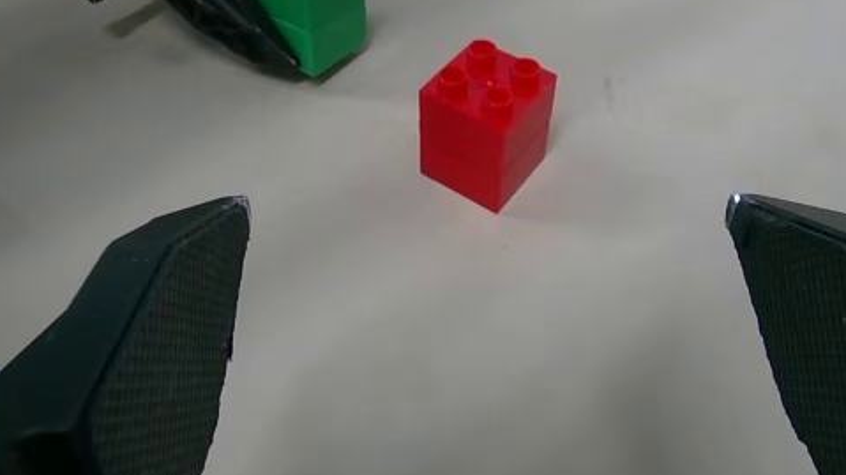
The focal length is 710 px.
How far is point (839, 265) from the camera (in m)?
0.07
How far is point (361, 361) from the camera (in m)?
0.18
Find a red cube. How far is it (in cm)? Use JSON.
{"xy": [484, 122], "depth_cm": 19.8}
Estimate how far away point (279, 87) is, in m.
0.26
